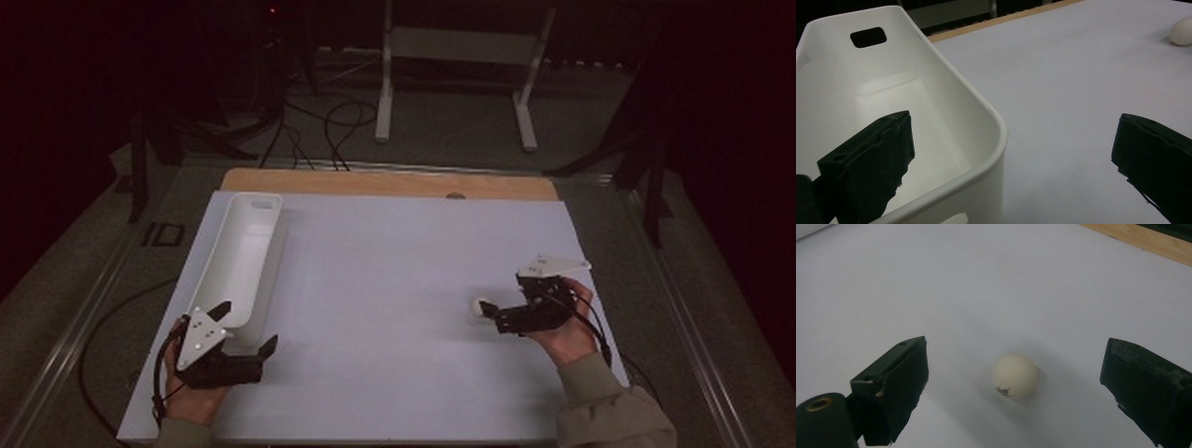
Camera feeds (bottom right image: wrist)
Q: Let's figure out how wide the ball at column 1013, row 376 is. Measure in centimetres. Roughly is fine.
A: 4cm
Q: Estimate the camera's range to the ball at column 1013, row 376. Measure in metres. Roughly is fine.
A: 0.16m
